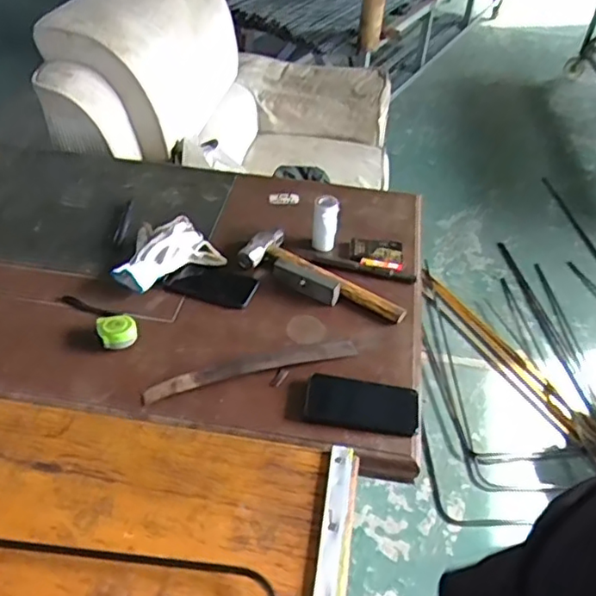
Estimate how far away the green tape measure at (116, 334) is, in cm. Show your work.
Opposite edges: (96, 332), (138, 332)
Physical size ≈ 6.5 cm
Apparent size = 138 − 96 = 42 px
Focal length ≈ 610 px
Depth = focal length × physical size / apparent size = 610 × 6.5 / 42 = 94.4 cm
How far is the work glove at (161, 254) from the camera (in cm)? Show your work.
Opposite edges: (111, 276), (211, 243)
Physical size ≈ 18.8 cm
Apparent size = √((211 − 111)² + (276 − 243)²) = 105 px
Depth = focal length × physical size / apparent size = 610 × 18.8 / 105 = 109.2 cm
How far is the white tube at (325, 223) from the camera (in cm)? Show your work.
Opposite edges: (328, 194), (322, 252)
Physical size ≈ 10.9 cm
Apparent size = √((328 − 322)² + (252 − 194)²) = 58 px
Depth = focal length × physical size / apparent size = 610 × 10.9 / 58 = 114.6 cm
